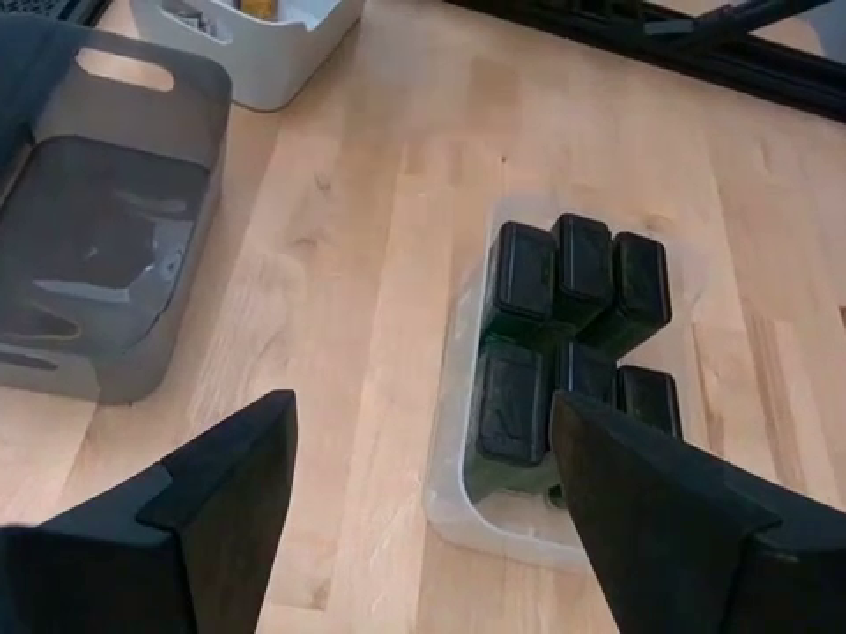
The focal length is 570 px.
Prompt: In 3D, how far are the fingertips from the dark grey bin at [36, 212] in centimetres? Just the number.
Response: 33.7

